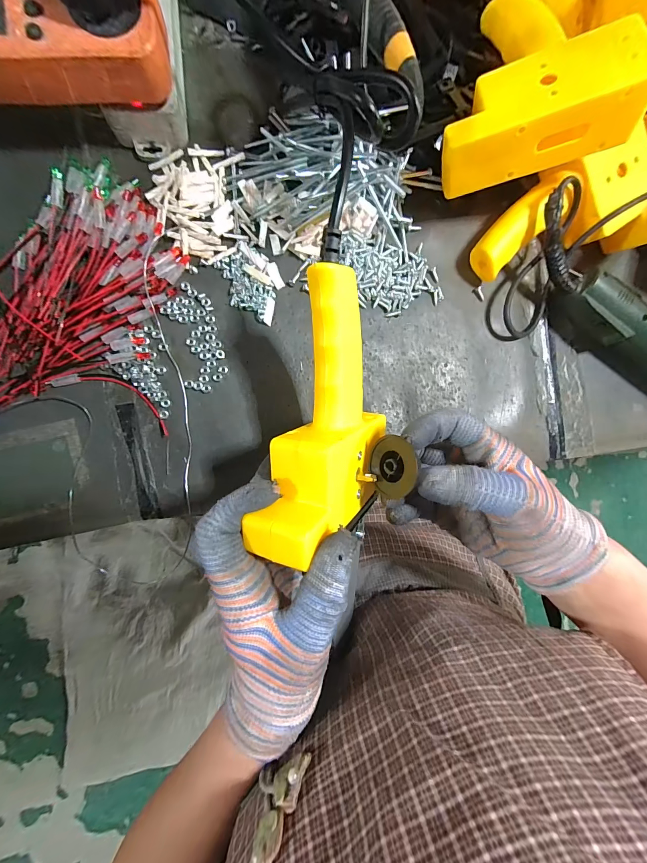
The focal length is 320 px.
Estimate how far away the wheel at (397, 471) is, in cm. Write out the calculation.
Edges: (393, 434), (393, 501)
Real size parallel to the image plane ≈ 4.1 cm
Size in pixels = 501 - 434 = 67 px
Distance from the camera = focal length * real size / size in pixels = 320 * 4.1 / 67 = 19.6 cm
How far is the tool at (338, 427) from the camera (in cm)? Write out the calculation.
Edges: (349, 267), (274, 564)
Real size parallel to the image plane ≈ 19.2 cm
Size in pixels = sqrt((349 - 274)^2 + (564 - 267)^2) = 306 px
Distance from the camera = focal length * real size / size in pixels = 320 * 19.2 / 306 = 20.1 cm
